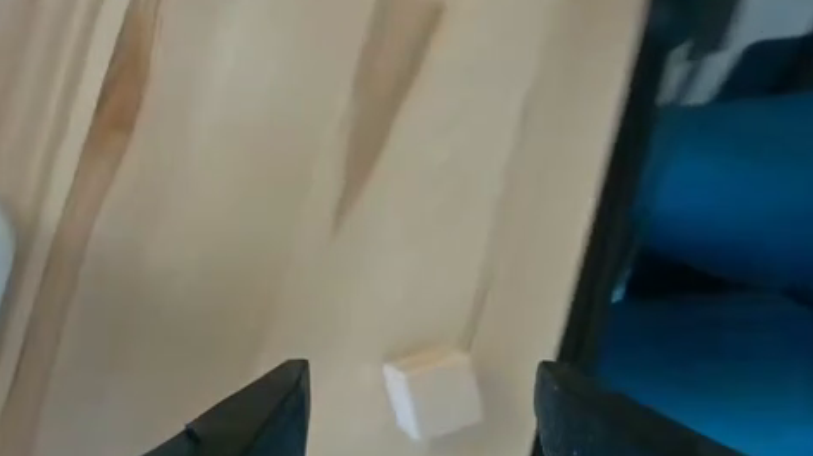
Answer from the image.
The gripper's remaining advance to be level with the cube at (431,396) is 12 centimetres.
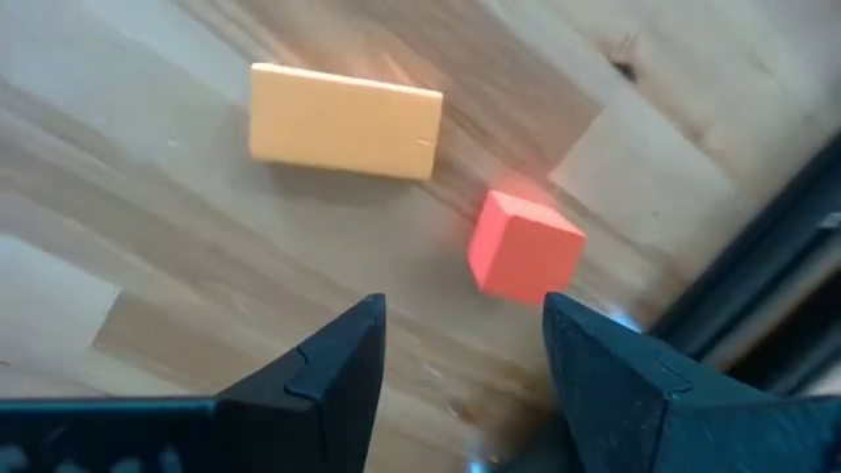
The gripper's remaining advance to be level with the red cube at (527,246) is 4 centimetres.
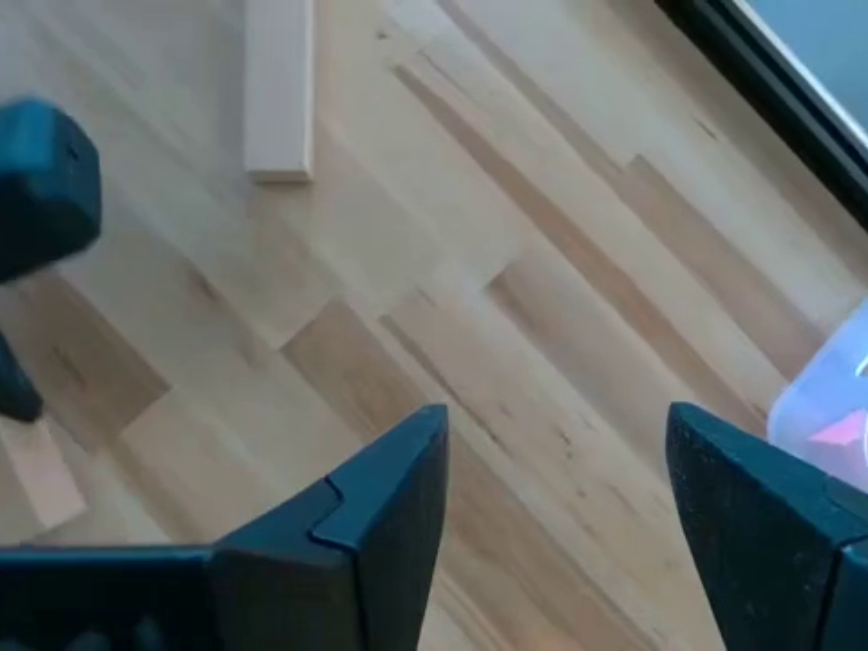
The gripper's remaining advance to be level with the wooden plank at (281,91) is 20 centimetres.
